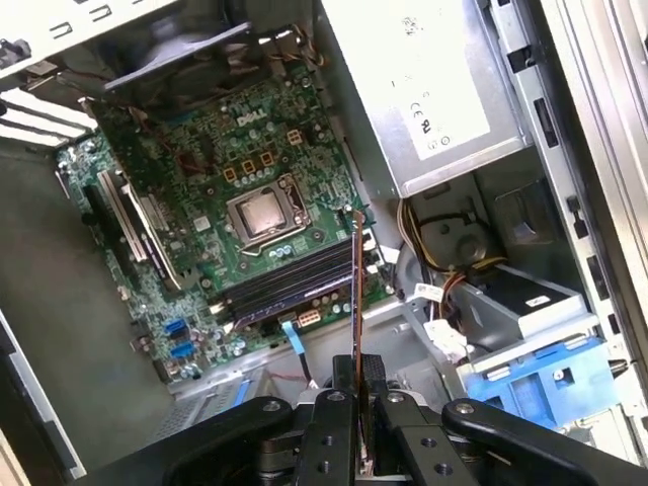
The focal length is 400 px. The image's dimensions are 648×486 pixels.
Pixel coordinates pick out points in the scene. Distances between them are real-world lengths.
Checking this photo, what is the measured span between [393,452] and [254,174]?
303 millimetres

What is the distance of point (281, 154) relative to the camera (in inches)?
14.39

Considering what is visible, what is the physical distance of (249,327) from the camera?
0.372 metres

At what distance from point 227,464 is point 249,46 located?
0.751 ft

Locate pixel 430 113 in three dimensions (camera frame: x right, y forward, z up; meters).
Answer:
(0.059, 0.222, 0.074)

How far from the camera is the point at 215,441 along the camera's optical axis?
91 mm

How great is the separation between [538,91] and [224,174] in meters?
0.254

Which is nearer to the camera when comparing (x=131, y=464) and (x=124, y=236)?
(x=131, y=464)

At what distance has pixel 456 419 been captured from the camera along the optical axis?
0.104m

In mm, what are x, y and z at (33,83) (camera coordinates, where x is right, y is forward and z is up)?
(-183, 249, 103)

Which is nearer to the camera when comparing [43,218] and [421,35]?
[421,35]

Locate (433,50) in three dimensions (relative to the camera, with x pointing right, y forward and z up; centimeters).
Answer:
(6.0, 21.8, 10.8)

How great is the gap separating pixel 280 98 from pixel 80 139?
18.8 cm

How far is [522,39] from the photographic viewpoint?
0.207 meters

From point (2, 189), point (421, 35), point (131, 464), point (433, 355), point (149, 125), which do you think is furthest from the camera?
point (149, 125)

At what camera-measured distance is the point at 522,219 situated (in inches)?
9.11

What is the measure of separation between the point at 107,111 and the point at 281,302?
0.213 m

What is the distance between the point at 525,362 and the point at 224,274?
0.858ft

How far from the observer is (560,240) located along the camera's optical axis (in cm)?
23.6

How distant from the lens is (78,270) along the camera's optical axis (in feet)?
1.116

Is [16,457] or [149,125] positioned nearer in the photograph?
[16,457]

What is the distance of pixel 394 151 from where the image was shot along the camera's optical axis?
8.84 inches

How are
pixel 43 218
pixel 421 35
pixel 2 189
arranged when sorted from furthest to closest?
pixel 43 218, pixel 2 189, pixel 421 35
